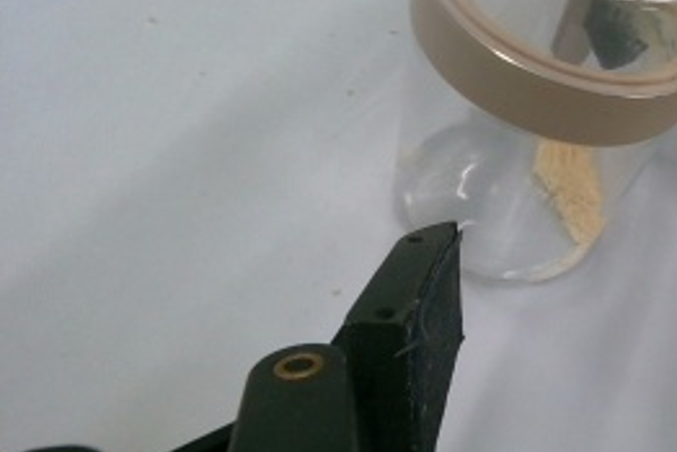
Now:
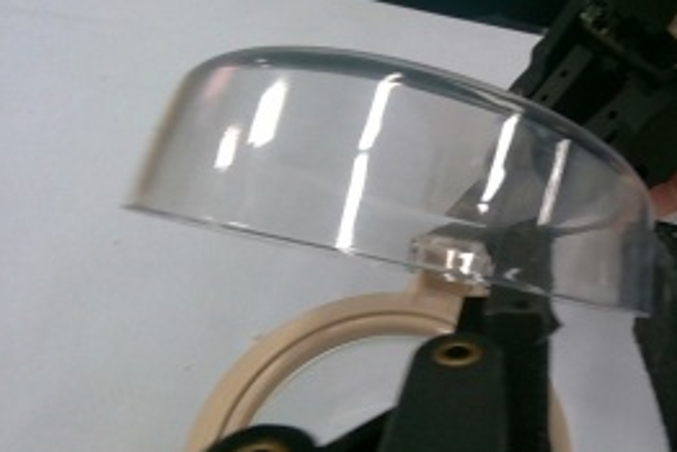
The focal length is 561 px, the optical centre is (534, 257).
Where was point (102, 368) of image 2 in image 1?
[262, 12]
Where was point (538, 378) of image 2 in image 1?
on the gripper
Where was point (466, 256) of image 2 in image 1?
moved
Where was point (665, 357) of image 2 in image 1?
on the gripper
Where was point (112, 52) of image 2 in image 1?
out of view
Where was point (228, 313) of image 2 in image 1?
[372, 8]
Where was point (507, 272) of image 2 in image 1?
moved
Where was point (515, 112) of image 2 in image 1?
moved
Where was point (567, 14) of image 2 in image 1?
out of view
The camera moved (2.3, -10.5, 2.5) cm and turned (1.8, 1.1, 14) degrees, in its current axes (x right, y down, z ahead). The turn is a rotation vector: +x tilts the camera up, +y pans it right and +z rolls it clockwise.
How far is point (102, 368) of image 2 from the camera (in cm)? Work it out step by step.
Match in image 1: (262, 12)
Lens distortion: small
With the camera's turn undone = (262, 12) rotated by (-1.8, -1.1, -14) degrees = (203, 104)
Parallax in y = 104 - 368 = -264 px
Pixels from centre = 104 - 257 = -153 px
Depth = (focal length * move down - pixels from centre * move ahead) / parallax = (561 * (-10.5) - (-153) * 2.5) / (-264) = (-5890.5 - (-382.5)) / (-264) = -5508 / (-264) = 20.9 cm
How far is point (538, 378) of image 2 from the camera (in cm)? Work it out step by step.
Match in image 1: it moves with the camera, so can't triangulate
Estimated depth ~ 8.1 cm
